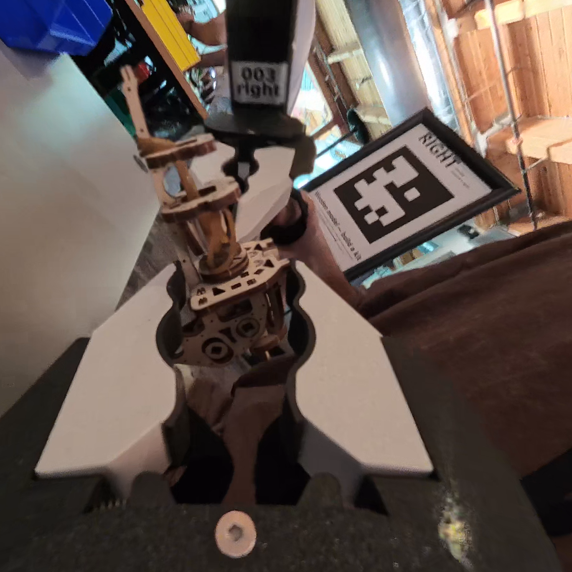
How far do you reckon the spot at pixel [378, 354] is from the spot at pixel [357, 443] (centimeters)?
Approx. 2.9 cm.
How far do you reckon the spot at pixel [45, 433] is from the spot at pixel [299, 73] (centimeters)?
Approx. 233.5 cm.
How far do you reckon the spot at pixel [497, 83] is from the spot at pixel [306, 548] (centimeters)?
Approx. 497.6 cm.
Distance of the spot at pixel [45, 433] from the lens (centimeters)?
Approx. 6.0 cm.
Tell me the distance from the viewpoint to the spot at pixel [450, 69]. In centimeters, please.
Approx. 365.7 cm.
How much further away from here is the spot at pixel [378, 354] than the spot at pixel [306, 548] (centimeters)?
Approx. 4.4 cm.
